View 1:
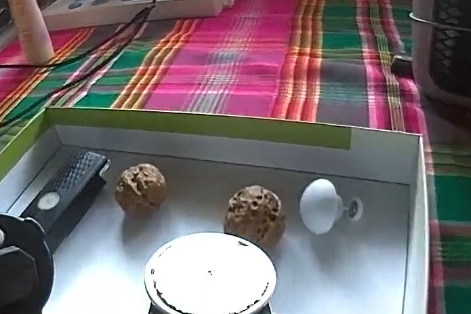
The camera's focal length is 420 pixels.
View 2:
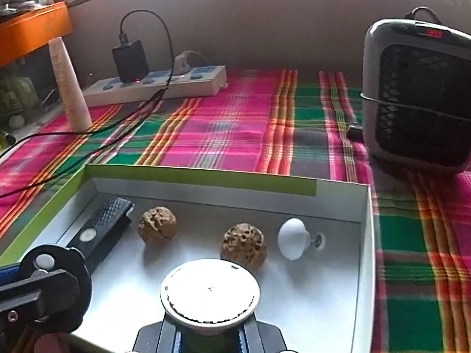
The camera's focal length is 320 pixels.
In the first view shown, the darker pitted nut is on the left.
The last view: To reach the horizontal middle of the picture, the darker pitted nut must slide right.
